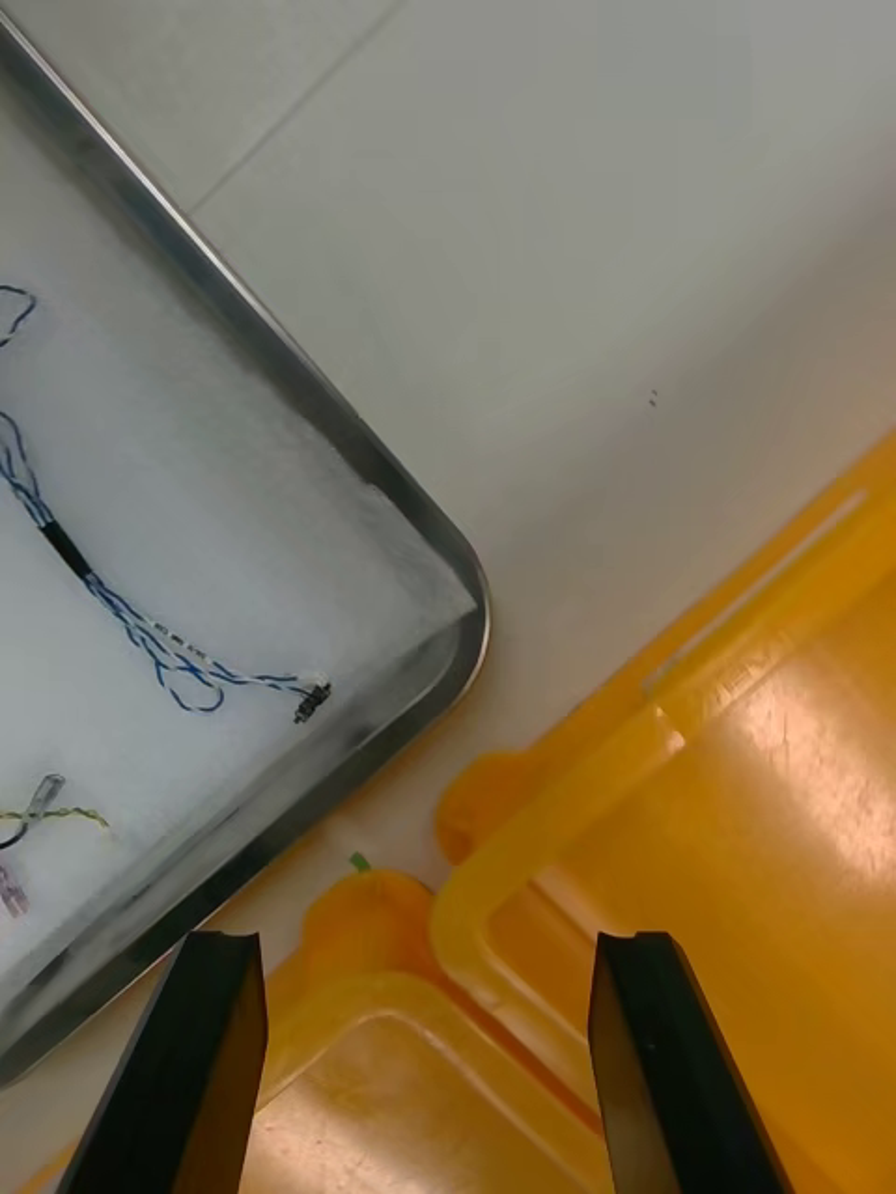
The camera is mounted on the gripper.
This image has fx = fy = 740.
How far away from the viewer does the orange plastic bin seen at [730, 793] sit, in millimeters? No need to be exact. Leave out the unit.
270
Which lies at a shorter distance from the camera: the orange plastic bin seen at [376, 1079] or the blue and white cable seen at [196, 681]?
blue and white cable
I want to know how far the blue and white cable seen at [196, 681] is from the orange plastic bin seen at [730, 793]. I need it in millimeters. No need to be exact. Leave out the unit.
194
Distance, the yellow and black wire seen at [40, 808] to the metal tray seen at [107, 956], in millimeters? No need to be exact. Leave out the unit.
53
